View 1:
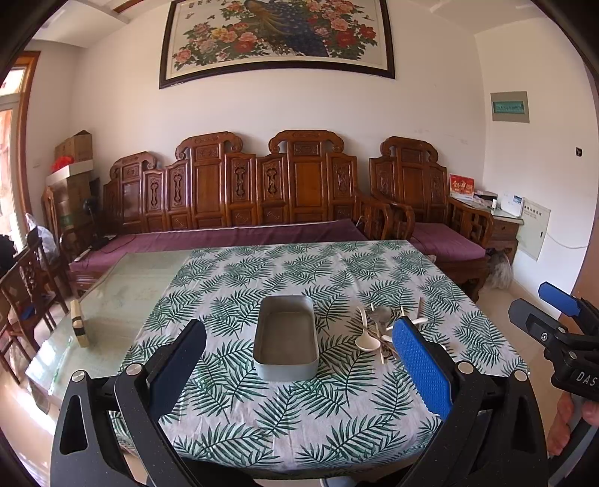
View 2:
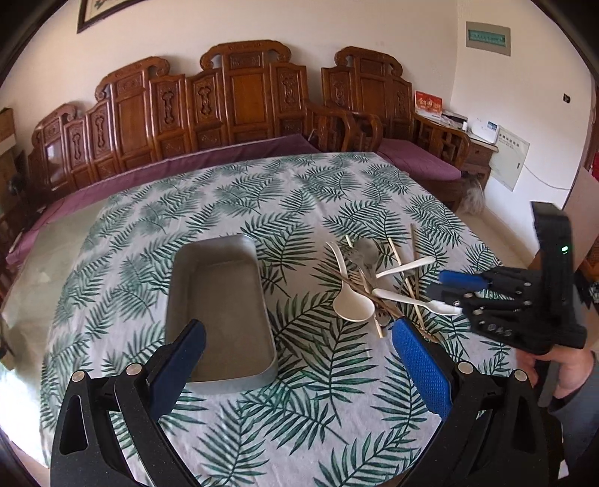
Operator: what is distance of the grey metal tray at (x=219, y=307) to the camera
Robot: 0.30 m.
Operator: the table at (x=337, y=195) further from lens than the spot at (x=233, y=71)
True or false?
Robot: False.
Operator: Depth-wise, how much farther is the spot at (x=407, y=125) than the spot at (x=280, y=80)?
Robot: 0.30 m.
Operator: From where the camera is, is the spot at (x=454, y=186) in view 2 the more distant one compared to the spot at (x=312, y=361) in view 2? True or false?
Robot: True.
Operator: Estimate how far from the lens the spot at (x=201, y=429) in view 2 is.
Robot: 0.18 m.
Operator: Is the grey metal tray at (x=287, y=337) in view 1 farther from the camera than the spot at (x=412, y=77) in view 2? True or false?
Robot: False.
